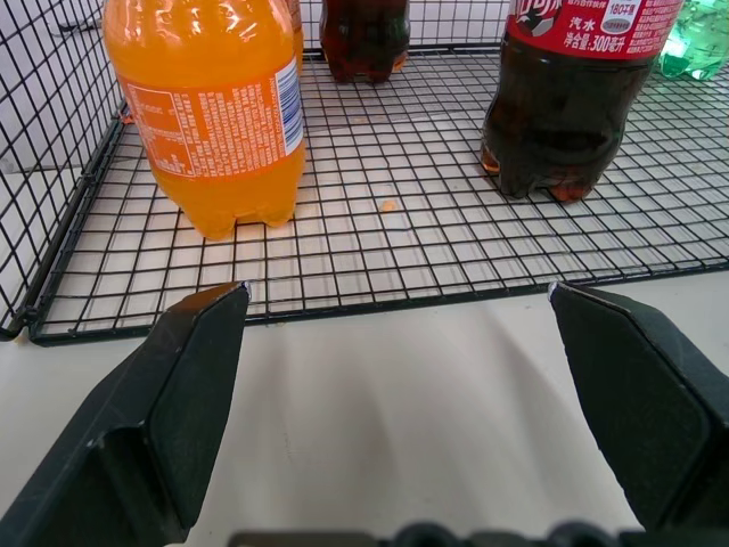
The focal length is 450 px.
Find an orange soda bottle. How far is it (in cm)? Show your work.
Pixel: (211, 114)
Opposite edges: (133, 121), (302, 115)
Apparent span = √((302 - 133)² + (121 - 115)²) = 169 px
True span ≈ 6.1 cm
Depth = focal length × true span / apparent span = 450 × 6.1 / 169 = 16.2 cm
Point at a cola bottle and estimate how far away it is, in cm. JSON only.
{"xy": [568, 98], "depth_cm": 17.9}
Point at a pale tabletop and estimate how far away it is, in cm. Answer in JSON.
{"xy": [386, 386], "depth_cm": 14.5}
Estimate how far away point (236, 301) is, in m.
0.097
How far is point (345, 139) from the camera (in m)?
0.264
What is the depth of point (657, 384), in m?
0.068
